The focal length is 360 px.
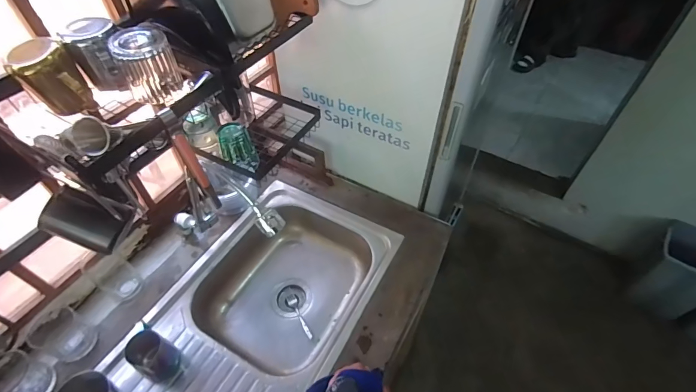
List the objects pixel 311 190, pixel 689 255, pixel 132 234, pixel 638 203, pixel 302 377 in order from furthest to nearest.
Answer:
1. pixel 638 203
2. pixel 689 255
3. pixel 311 190
4. pixel 132 234
5. pixel 302 377

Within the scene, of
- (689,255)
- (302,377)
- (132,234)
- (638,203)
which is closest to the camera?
(302,377)

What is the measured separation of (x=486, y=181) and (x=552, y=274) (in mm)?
601

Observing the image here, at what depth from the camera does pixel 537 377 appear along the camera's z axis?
1.54 m

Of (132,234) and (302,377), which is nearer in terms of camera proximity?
(302,377)

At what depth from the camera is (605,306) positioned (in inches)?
67.24

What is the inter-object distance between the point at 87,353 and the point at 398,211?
79.5 cm

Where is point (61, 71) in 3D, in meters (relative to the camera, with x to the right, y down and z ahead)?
(-0.411, -0.178, 0.509)

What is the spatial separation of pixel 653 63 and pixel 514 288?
1078mm

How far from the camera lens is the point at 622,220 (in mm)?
1758

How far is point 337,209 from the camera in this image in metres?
1.01

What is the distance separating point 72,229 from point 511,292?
5.704 ft

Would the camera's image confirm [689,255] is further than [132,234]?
Yes

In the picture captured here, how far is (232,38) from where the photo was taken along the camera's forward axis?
2.011 feet

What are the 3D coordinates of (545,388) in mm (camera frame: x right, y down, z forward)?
(849, 824, 1523)

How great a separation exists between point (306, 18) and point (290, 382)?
0.73m

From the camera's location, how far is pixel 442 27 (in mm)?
647

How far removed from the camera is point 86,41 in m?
0.54

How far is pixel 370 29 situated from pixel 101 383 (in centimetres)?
81.8

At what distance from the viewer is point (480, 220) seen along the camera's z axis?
2016mm

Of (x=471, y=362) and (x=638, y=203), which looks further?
(x=638, y=203)

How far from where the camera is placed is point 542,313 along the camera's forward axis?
5.537 feet

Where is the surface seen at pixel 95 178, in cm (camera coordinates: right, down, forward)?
(-31.5, -2.2, 44.4)
